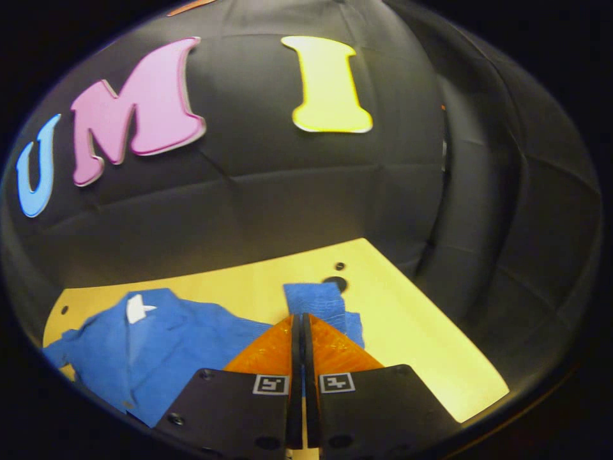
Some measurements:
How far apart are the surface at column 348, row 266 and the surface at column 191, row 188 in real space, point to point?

Approximately 37.0 cm

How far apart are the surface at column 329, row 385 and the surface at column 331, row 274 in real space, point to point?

Approximately 36.2 cm

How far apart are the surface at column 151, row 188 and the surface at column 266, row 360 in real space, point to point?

Approximately 40.0 cm

